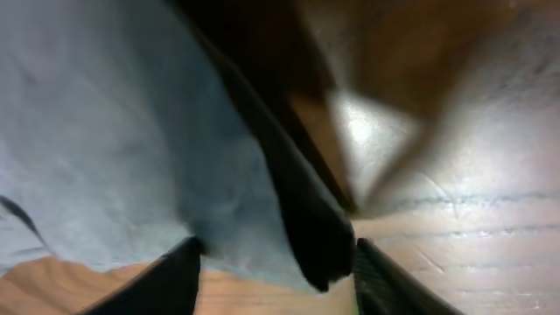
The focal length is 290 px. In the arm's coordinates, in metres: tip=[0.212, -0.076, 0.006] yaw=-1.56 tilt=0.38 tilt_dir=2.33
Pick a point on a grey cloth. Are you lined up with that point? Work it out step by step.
Grey cloth: at (133, 165)
Going straight down, the gripper lands at: (281, 246)
Error right in the picture ≈ -0.064 m
Error up in the picture ≈ 0.013 m
Picture right, in the arm's axes = (cos(yaw), sin(yaw)) = (cos(-1.56), sin(-1.56)) = (0.011, -1.000)
Picture up, in the arm's axes = (-sin(yaw), cos(yaw)) = (1.000, 0.011)
Move = error right × picture right + error up × picture up = -0.064 × (0.011, -1.000) + 0.013 × (1.000, 0.011) = (0.012, 0.064) m
Goal = tip + move = (0.212, -0.076) + (0.012, 0.064) = (0.224, -0.012) m
Length of the move = √(0.012² + 0.064²) = 0.065 m
Lined up (within 0.02 m)? 0.065 ≥ 0.02, so no
